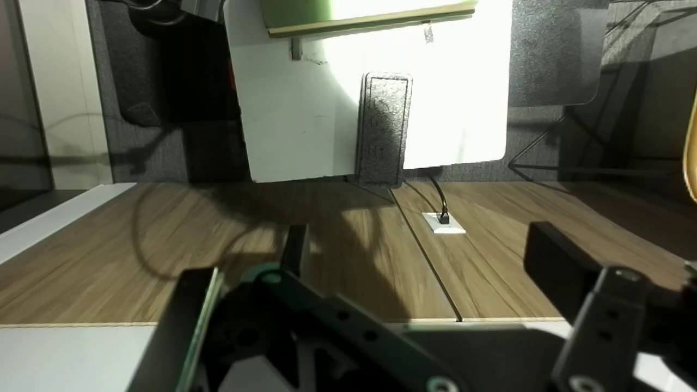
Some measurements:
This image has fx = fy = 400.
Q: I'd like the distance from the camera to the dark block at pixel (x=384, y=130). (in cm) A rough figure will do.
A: Maybe 45 centimeters.
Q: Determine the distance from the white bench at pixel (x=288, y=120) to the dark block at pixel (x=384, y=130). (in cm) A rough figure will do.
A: Approximately 11 centimeters.
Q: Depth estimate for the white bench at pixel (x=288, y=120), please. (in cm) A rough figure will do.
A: I'd say 45 centimeters.
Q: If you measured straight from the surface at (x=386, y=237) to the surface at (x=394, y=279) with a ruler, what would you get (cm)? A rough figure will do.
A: I'd say 22 centimeters.
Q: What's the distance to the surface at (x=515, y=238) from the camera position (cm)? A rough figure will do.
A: It's about 101 centimeters away.
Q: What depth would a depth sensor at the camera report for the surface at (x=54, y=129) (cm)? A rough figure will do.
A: Looks like 143 centimeters.
